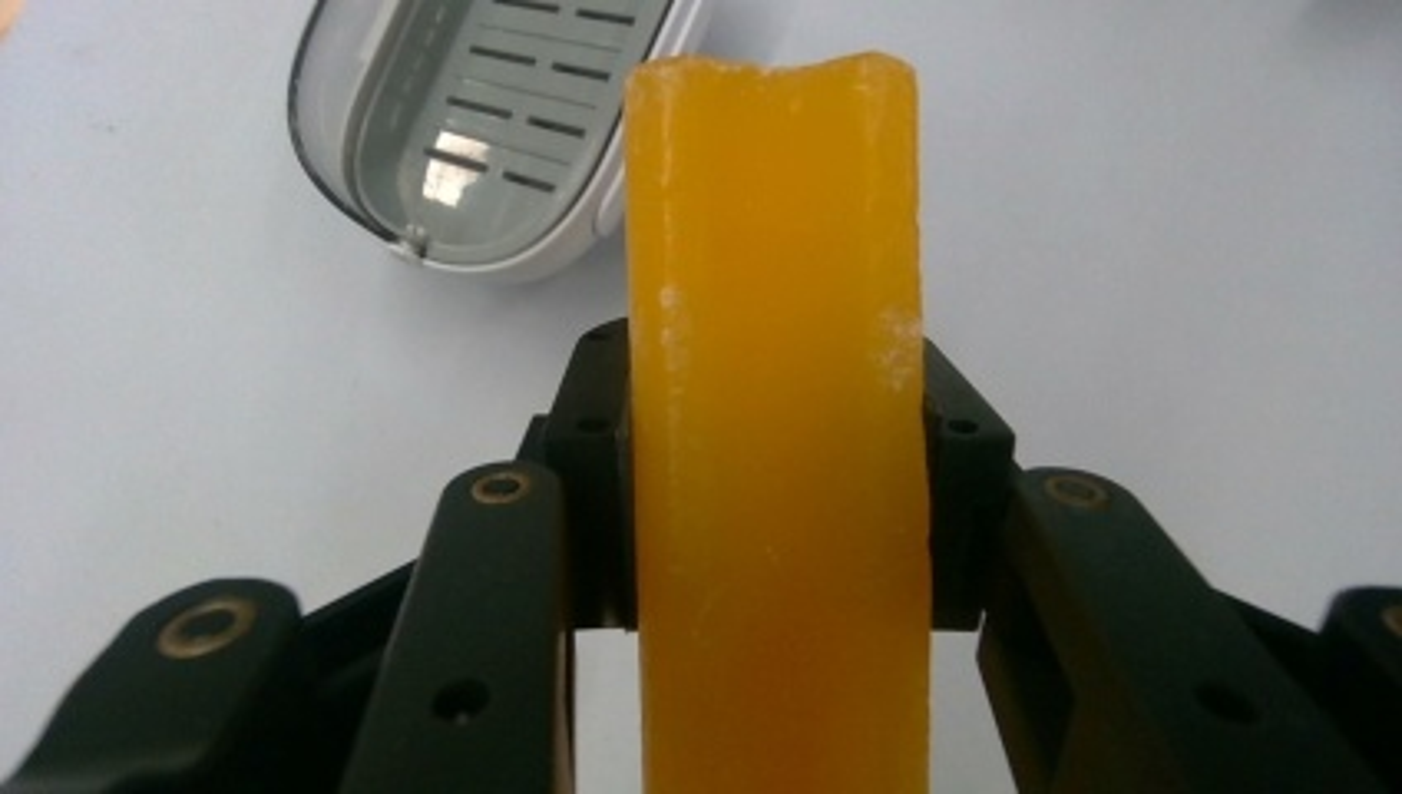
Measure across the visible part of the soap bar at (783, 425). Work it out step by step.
Physical size ≈ 3.2 cm
Endpoints: (633, 430), (921, 421)
Size in pixels = √((921 - 633)² + (430 - 421)²) = 288 px
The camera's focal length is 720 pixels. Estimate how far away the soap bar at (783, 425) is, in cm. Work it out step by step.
Depth = focal length · physical size / size in pixels = 720 · 3.2 / 288 = 8.0 cm
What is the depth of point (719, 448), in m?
0.078
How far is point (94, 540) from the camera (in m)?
0.237
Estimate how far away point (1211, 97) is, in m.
0.213
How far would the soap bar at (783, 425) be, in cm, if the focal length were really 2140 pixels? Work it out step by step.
Depth = focal length · physical size / size in pixels = 2140 · 3.2 / 288 = 23.8 cm
